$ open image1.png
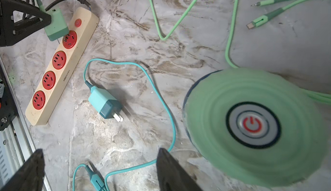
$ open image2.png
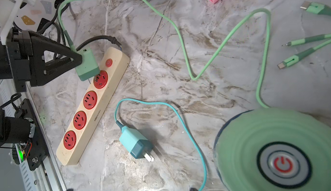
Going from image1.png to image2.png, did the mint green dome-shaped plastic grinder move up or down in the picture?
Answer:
Down.
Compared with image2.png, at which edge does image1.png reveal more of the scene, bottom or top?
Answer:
Bottom.
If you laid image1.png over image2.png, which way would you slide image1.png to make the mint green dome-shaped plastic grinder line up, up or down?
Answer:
Down.
